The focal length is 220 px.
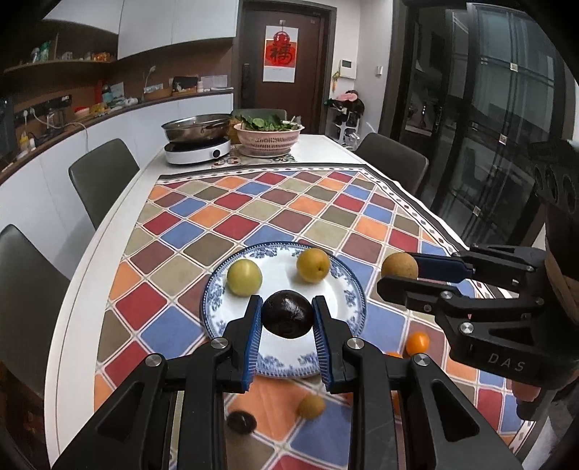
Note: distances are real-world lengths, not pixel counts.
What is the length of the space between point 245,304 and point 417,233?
1.319 feet

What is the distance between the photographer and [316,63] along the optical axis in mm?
1763

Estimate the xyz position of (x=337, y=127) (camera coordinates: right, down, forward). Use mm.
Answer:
(507, -1190, 1976)

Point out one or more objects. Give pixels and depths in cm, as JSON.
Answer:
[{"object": "round dark purple-brown fruit", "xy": [288, 319], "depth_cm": 10.8}, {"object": "checked multicoloured tablecloth", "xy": [253, 217], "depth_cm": 44.8}, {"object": "rough tan round fruit", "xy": [399, 266], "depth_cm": 12.8}, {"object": "small orange", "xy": [417, 342], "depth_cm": 22.3}]

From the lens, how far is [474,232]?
41.07 inches

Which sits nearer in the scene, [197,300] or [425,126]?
[197,300]

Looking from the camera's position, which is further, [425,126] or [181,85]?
[425,126]

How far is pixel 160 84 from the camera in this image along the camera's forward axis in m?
1.368

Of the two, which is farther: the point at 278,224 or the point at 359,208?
the point at 359,208

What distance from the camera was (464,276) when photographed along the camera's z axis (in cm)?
11.5

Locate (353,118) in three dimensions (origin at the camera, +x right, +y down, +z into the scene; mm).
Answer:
(645, -1238, 1844)

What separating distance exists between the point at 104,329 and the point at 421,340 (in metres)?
0.432

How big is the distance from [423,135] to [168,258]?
94.86 inches

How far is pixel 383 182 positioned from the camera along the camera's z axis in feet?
2.133

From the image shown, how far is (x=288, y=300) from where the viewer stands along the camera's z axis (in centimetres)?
11.2

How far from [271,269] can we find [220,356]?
0.862 ft

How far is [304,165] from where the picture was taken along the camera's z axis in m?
0.708

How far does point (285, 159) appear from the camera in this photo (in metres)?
0.746
